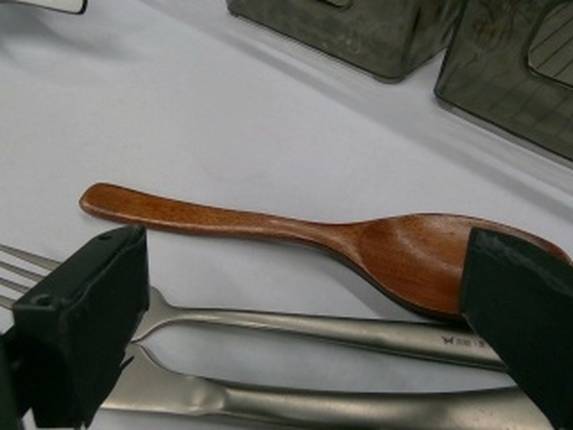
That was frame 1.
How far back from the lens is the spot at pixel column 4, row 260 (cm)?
15.1cm
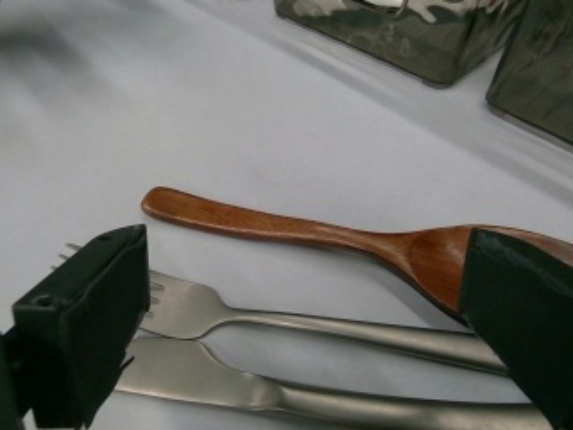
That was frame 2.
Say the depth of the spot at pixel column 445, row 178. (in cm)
18.0cm
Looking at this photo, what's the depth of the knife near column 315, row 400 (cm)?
12.1cm
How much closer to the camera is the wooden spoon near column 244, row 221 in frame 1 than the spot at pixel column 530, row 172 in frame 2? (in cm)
2.9cm
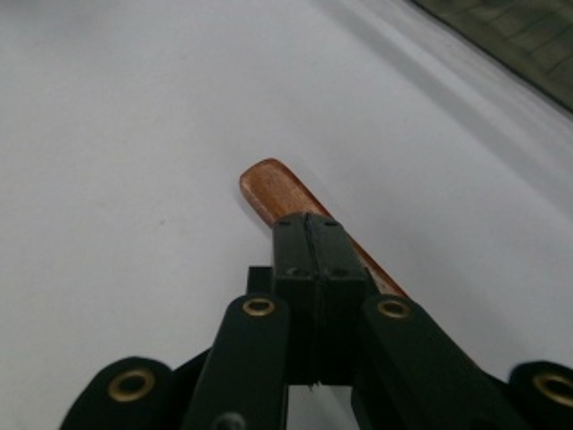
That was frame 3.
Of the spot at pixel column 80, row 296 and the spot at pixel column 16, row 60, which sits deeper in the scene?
the spot at pixel column 16, row 60
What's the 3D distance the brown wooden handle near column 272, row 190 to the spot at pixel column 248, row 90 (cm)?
5.8cm
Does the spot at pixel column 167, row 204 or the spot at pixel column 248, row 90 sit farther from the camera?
the spot at pixel column 248, row 90
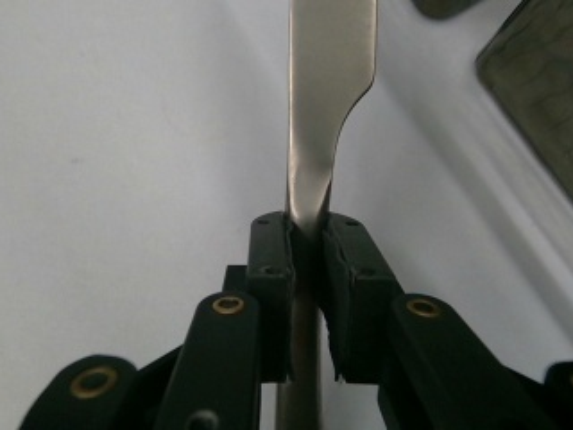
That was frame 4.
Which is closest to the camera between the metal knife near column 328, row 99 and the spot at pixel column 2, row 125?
the metal knife near column 328, row 99
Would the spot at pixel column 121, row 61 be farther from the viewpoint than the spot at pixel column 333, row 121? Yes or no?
yes
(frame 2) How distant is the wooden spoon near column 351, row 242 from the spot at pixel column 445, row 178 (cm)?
6.1cm
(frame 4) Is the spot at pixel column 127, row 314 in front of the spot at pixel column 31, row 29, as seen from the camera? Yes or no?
yes
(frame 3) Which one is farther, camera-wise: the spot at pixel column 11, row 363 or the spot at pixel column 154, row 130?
the spot at pixel column 154, row 130
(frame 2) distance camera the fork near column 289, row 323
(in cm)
14.1cm
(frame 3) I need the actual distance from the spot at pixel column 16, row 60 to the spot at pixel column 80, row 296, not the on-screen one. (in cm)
11.5cm
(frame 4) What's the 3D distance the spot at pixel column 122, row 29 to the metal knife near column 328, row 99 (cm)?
12.4cm
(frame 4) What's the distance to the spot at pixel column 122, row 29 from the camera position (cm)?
16.3cm
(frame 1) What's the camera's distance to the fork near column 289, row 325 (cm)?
12.8cm
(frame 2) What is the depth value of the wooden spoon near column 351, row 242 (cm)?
15.1cm
